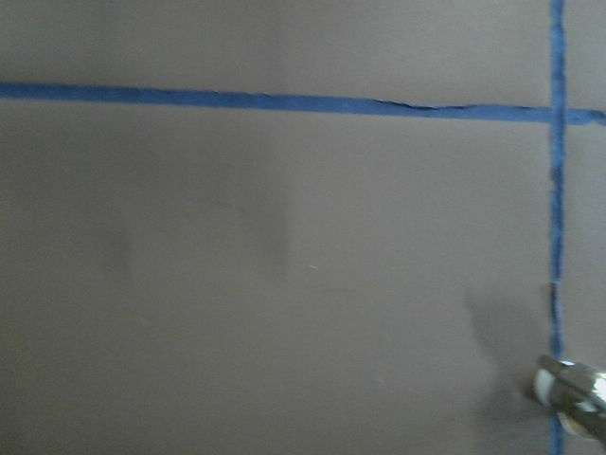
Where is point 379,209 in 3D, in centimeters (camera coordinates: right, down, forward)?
(4.8, -1.3, 28.0)

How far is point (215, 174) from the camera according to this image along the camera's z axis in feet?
0.91

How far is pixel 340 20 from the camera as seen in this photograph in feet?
0.91

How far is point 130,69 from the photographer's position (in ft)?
0.90

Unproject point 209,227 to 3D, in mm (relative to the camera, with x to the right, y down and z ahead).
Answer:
(-59, -1, 278)

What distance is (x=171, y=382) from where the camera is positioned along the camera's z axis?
0.914ft

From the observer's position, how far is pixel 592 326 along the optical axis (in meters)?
0.28

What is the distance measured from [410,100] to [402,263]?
0.10 meters

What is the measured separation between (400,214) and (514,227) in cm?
7.4

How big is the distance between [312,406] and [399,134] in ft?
0.59

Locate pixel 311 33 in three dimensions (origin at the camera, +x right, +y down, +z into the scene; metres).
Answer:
(0.005, -0.124, 0.277)

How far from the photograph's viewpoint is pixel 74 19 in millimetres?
272

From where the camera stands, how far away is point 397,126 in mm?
280

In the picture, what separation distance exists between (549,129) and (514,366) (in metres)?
0.15

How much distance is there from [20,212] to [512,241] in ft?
1.02

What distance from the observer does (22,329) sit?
0.28 meters

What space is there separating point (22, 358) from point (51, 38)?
0.20m

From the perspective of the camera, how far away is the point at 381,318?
28.1cm
